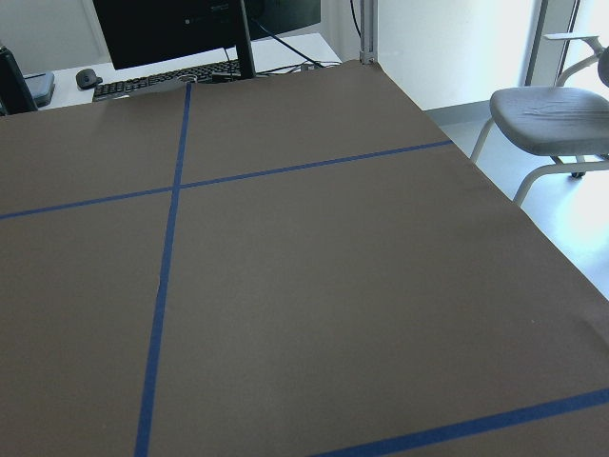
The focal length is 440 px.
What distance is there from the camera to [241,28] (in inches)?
40.11

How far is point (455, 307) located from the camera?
0.405m

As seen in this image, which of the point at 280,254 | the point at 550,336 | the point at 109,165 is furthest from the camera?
the point at 109,165

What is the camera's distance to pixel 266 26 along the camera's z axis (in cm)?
111.2

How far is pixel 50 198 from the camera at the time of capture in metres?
0.625

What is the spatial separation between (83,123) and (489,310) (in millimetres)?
786

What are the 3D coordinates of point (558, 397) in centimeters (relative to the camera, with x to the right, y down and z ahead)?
(19.1, 12.9, 33.0)

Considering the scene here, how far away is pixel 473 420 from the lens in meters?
0.322

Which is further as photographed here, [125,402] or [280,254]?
[280,254]

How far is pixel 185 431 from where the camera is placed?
33.4 cm

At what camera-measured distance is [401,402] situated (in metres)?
0.338

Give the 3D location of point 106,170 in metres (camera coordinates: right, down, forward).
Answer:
(-0.306, -0.087, 0.676)

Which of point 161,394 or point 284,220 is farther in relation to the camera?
point 284,220

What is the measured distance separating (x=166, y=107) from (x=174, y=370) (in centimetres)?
63.2

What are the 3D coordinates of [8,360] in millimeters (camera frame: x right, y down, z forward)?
(-272, 122, 401)

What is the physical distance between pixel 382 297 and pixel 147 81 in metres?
1.099

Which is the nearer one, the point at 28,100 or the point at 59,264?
the point at 59,264

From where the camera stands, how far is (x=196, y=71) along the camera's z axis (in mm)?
1249

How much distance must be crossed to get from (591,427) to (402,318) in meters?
0.157

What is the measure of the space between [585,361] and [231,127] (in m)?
0.613

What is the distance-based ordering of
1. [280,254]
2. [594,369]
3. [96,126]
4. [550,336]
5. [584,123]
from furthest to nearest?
[584,123]
[96,126]
[280,254]
[550,336]
[594,369]

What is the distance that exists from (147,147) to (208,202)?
0.226 meters

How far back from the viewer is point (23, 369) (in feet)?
1.282
